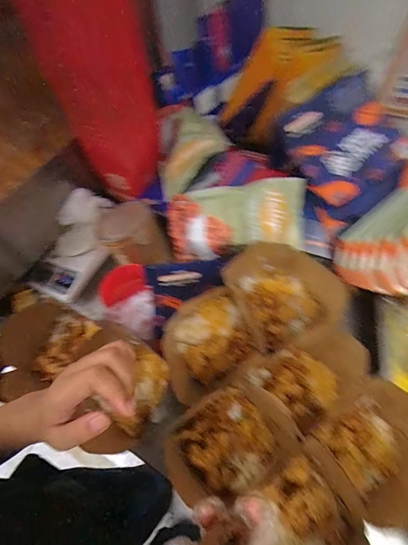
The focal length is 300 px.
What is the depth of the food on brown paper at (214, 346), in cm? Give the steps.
Opposite edges: (170, 383), (253, 339)
True span ~ 12.8 cm
Span in the image = sqrt((253 - 170)**2 + (383 - 339)**2) = 94 px
Depth = focal length * true span / span in the image = 300 * 12.8 / 94 = 40.9 cm
